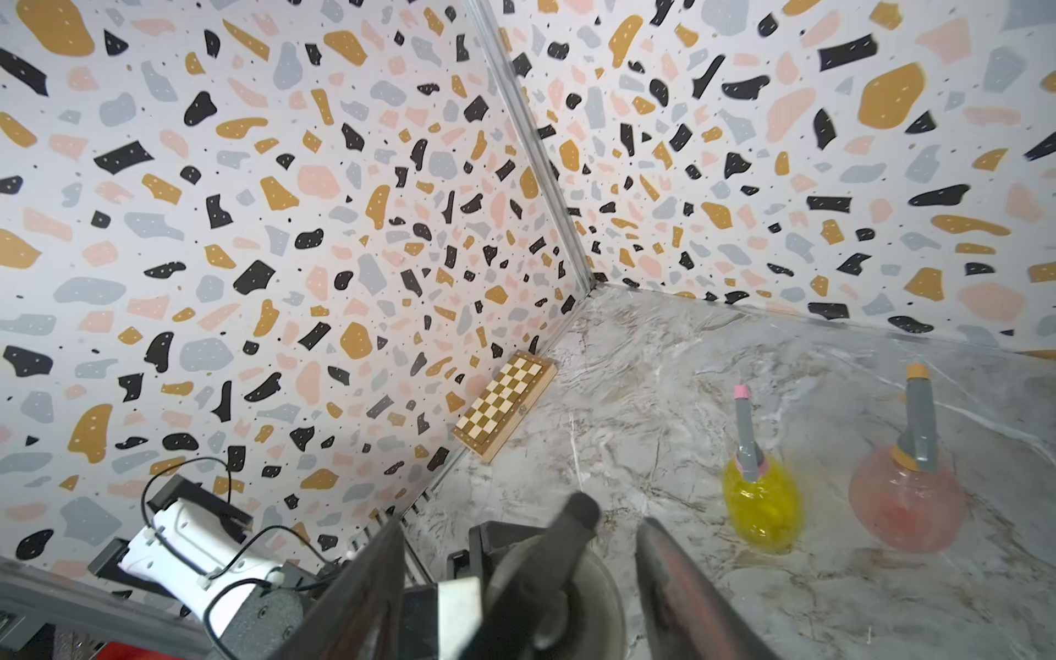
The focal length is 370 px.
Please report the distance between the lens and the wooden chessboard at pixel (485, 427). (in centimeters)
around 77 centimeters
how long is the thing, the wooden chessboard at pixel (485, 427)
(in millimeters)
around 241 millimeters
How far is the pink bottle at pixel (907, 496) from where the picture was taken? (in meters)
around 0.37 meters
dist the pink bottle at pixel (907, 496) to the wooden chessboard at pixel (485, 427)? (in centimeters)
around 61 centimeters
